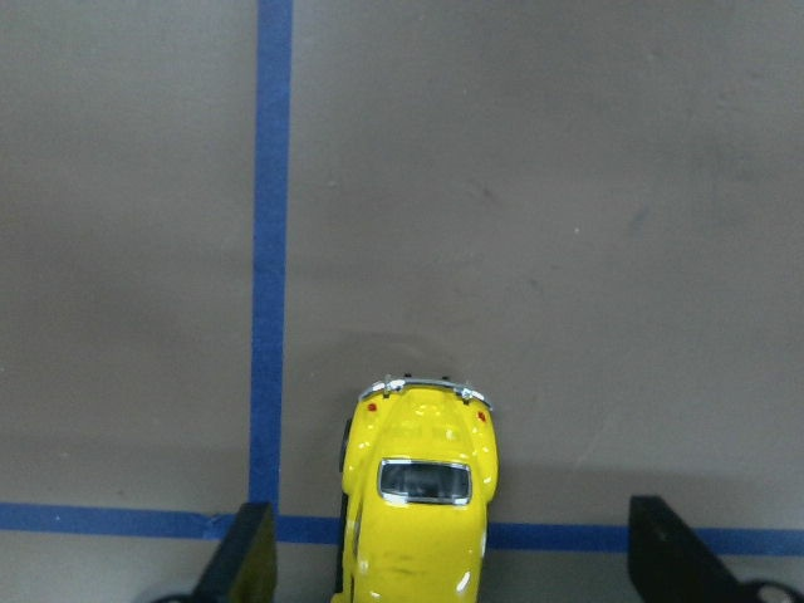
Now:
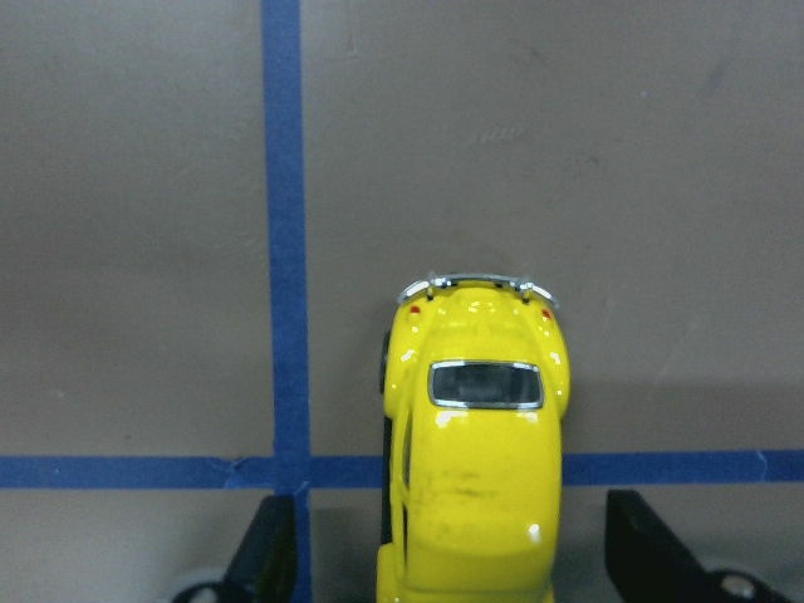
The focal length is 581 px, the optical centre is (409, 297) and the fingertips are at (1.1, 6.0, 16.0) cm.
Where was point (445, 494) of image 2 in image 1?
[385, 571]
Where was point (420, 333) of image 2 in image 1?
[374, 430]
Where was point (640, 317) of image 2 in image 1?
[564, 413]
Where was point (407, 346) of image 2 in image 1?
[364, 438]
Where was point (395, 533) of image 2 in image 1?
[344, 588]
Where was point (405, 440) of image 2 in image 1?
[356, 519]
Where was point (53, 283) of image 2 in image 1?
[64, 361]
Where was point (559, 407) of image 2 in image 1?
[486, 494]
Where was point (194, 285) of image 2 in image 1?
[185, 369]
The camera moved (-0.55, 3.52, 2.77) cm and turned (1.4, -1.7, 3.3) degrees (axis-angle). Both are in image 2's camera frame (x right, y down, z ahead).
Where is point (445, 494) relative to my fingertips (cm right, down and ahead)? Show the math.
Match in image 1: (385, 571)
Lens distortion: small
With the camera's turn undone = (385, 571) rotated by (-1.4, 1.7, -3.3) degrees = (418, 589)
Shift in y = 589 - 494 = 95 px
Pixels from centre = 589 - 297 = 292 px
Depth = (focal length * move down - pixels from centre * move ahead) / shift = (581 * 3.52 - 292 * 2.77) / 95 = (2045.12 - 808.84) / 95 = 1236.28 / 95 = 13.0 cm
Right of the camera = (x - centre x) * depth / focal length = (445 - 409) * 13.0 / 581 = 0.8 cm
Down from the camera = (y - centre y) * depth / focal length = (494 - 297) * 13.0 / 581 = 4.4 cm
Offset = (right, down, depth) - fingertips = (0.8, 4.4, 13.0) - (1.1, 6.0, 16.0) = (-0.3, -1.6, -3.0) cm
Between the fingers? maybe
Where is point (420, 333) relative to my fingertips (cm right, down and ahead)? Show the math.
Match in image 1: (374, 430)
Lens distortion: small
With the camera's turn undone = (374, 430) rotated by (-1.4, 1.7, -3.3) degrees = (399, 446)
Shift in y = 446 - 333 = 113 px
Pixels from centre = 446 - 297 = 149 px
Depth = (focal length * move down - pixels from centre * move ahead) / shift = (581 * 3.52 - 149 * 2.77) / 113 = (2045.12 - 412.73) / 113 = 1632.39 / 113 = 14.4 cm
Right of the camera = (x - centre x) * depth / focal length = (420 - 409) * 14.4 / 581 = 0.3 cm
Down from the camera = (y - centre y) * depth / focal length = (333 - 297) * 14.4 / 581 = 0.9 cm
Offset = (right, down, depth) - fingertips = (0.3, 0.9, 14.4) - (1.1, 6.0, 16.0) = (-0.8, -5.1, -1.6) cm
Between the fingers? no
